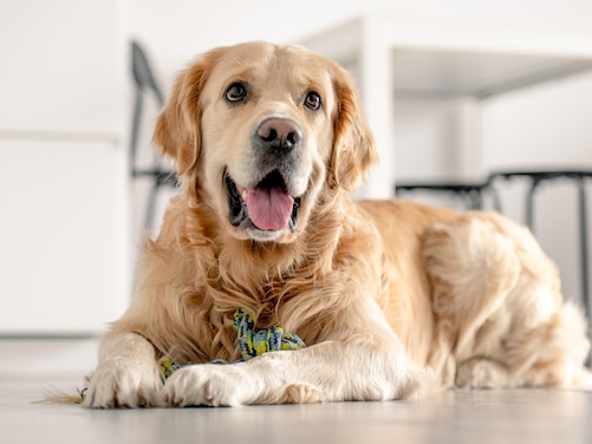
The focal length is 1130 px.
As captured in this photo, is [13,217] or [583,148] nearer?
[13,217]

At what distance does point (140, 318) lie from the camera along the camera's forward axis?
7.08 feet

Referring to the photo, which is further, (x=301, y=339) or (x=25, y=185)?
(x=25, y=185)

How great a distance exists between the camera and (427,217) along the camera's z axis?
9.22 ft

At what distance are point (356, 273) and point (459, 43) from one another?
1551 millimetres

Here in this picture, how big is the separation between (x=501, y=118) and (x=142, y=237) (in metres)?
3.33

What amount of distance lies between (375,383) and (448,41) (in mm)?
1754

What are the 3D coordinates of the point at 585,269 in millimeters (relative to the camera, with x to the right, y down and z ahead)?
(1073, 177, 4194)

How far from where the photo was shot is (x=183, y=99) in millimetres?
2234

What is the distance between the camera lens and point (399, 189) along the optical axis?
4.05 metres

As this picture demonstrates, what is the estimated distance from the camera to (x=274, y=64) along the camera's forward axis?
7.04 ft

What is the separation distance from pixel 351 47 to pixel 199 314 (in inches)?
62.5

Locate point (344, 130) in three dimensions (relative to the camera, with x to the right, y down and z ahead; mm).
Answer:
(97, -184, 2270)

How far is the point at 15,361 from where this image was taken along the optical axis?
3.44 meters

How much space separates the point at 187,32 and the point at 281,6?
45cm

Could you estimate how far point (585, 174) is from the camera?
3.90 metres

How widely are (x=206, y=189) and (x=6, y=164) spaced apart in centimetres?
138

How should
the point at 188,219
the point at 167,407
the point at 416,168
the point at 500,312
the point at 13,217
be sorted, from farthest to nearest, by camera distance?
the point at 416,168 > the point at 13,217 > the point at 500,312 > the point at 188,219 > the point at 167,407

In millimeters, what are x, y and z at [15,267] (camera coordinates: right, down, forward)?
(-840, 136, 3390)

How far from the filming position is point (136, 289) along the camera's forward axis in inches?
88.3

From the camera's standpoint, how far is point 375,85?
3.38 metres

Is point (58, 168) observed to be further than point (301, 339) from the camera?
Yes

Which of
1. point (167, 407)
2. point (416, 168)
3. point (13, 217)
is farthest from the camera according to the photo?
point (416, 168)
